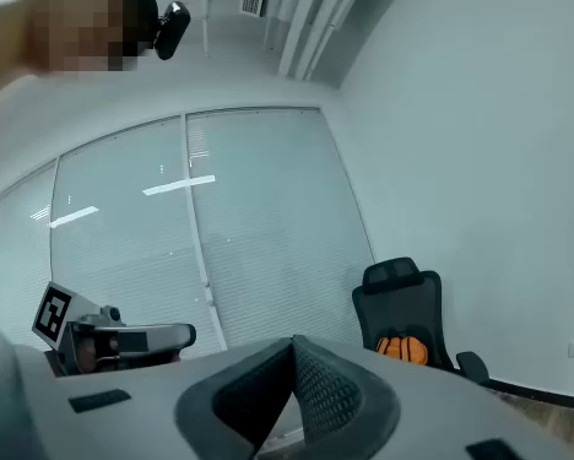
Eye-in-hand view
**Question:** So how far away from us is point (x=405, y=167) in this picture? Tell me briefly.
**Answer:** The distance from the camera to point (x=405, y=167) is 111.1 cm.

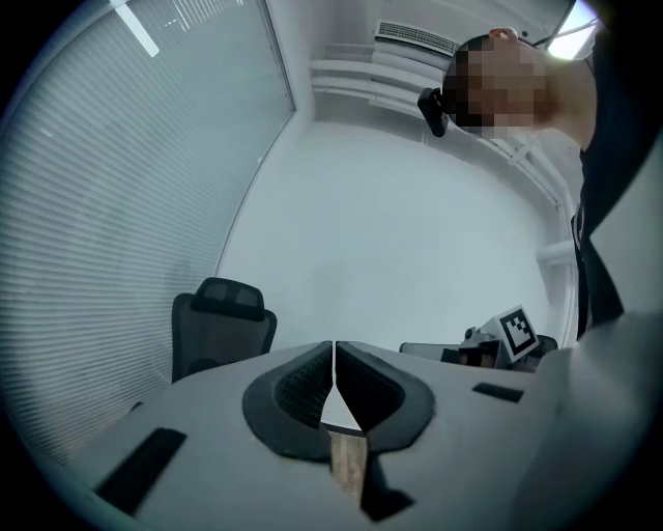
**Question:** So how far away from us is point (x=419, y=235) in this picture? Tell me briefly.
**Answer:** The distance from the camera to point (x=419, y=235) is 103.9 cm.

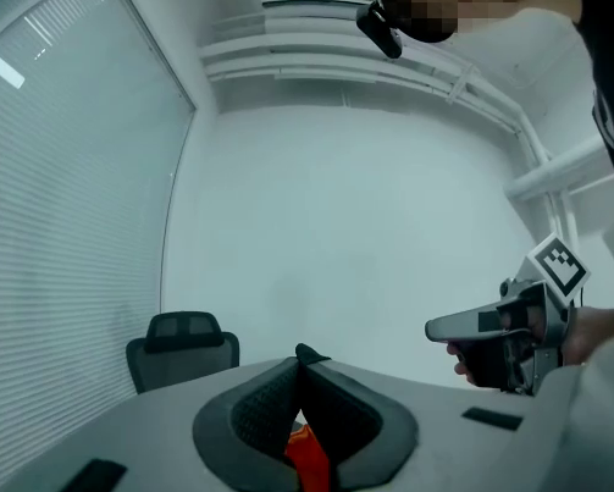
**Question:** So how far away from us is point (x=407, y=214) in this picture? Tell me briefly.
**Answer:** The distance from the camera to point (x=407, y=214) is 120.5 cm.

